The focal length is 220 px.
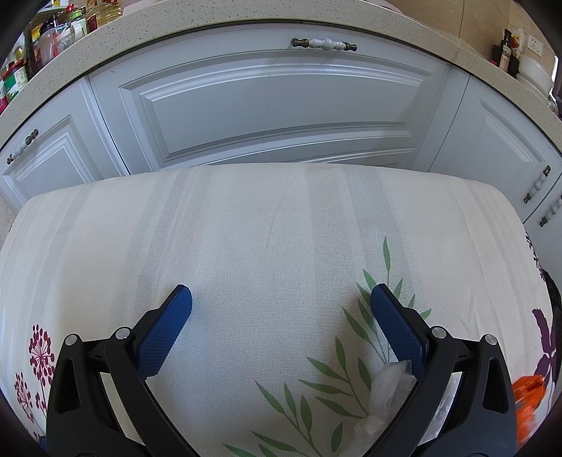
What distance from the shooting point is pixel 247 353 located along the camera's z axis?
91 mm

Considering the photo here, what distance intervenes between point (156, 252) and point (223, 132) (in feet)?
0.995

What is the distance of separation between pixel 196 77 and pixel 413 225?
1.138 ft

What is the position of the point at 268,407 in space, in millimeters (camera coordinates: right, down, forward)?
(-6, 84, 75)

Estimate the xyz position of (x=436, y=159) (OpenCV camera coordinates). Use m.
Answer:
(0.476, -0.208, 0.522)

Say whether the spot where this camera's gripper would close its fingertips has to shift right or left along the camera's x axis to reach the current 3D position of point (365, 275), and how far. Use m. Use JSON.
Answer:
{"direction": "right", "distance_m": 0.046}

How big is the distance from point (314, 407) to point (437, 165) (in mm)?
705

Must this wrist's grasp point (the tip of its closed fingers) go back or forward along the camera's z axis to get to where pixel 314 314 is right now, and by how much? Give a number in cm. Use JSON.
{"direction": "back", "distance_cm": 2.6}

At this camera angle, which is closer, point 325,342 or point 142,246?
point 325,342

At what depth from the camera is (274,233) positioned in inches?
5.17

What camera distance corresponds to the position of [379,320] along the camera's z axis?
95mm

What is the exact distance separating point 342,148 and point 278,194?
40.1cm

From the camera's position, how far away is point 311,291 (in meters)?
0.110

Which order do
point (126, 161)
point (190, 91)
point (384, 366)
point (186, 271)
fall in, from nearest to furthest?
point (384, 366) < point (186, 271) < point (190, 91) < point (126, 161)

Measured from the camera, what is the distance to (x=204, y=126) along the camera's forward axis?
1.102 feet

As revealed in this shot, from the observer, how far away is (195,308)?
0.103 m

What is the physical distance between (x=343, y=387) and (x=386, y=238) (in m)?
0.094

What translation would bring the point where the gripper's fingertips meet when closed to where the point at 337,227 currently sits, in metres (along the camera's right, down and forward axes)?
(0.034, -0.036, 0.006)

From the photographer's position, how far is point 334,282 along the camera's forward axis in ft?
0.372

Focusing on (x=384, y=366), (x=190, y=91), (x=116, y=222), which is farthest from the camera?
(x=190, y=91)

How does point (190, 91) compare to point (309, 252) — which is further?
point (190, 91)

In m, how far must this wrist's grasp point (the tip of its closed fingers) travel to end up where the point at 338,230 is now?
0.048

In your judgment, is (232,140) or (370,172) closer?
(370,172)

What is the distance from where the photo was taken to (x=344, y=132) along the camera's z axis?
1.474 ft

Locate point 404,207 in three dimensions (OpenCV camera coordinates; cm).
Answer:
(9.4, -1.4, 14.6)

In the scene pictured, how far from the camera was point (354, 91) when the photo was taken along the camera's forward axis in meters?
0.359

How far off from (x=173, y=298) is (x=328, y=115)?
16.77 inches
